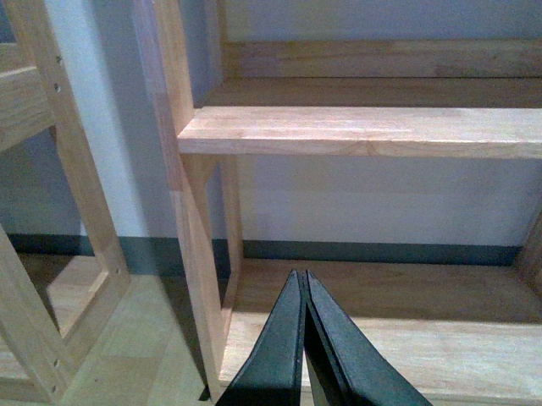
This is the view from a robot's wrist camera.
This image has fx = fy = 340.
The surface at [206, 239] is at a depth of 0.426 m.
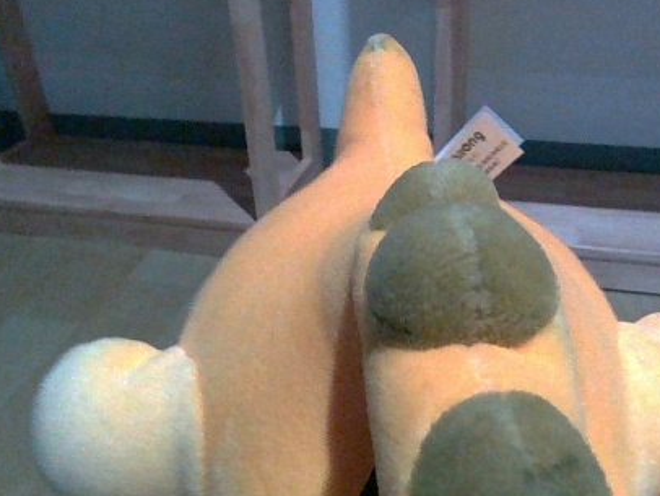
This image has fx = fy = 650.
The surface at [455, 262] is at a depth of 0.069 m.
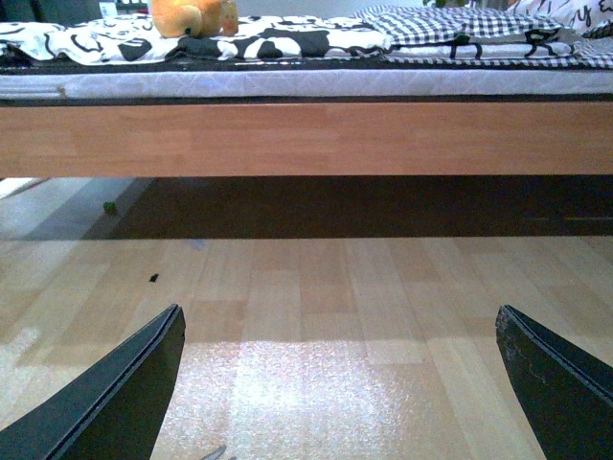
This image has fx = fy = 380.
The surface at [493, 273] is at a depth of 1.012 m.
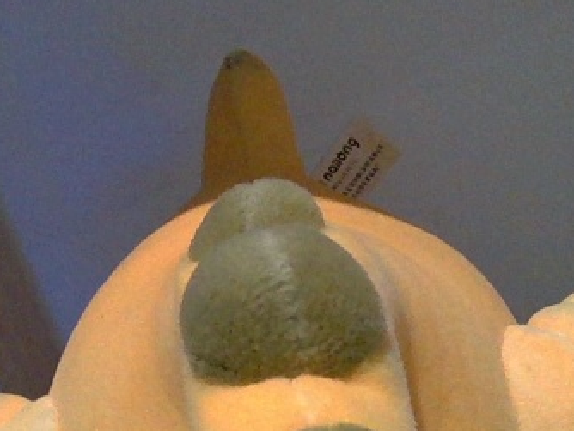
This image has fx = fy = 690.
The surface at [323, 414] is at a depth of 0.068 m.
